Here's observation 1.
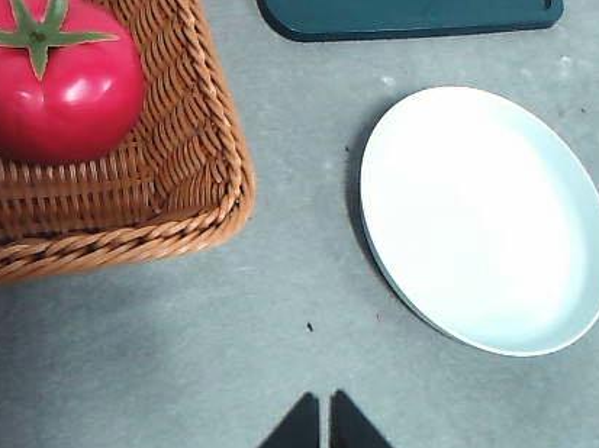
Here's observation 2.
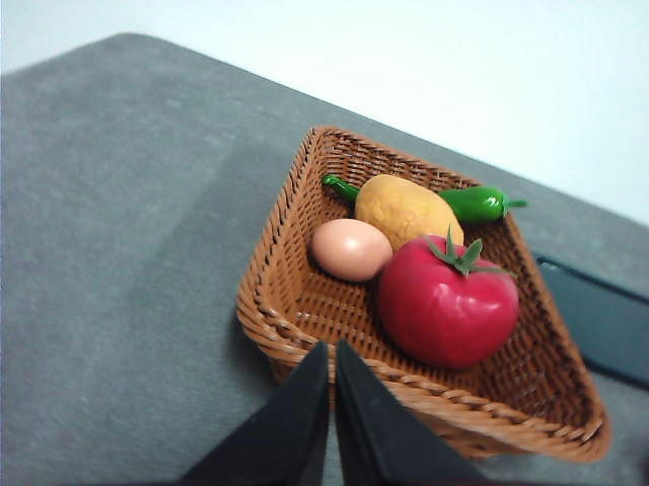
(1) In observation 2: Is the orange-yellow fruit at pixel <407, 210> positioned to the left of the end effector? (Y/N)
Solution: N
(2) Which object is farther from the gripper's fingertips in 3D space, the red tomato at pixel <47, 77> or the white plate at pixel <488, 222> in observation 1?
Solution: white plate
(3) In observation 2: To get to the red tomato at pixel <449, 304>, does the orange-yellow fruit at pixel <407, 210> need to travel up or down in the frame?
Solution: down
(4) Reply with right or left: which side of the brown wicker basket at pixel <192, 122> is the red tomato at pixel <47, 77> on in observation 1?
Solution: left
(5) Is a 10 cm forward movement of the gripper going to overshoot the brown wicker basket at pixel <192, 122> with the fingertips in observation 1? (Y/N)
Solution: N
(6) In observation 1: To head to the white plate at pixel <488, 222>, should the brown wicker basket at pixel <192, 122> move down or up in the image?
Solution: down
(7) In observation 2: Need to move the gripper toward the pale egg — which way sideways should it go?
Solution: right
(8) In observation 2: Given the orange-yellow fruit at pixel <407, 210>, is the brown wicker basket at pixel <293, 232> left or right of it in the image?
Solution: left
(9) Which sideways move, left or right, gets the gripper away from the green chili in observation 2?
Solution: left
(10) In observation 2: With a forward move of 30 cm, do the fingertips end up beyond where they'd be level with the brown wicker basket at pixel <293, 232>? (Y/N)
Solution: Y
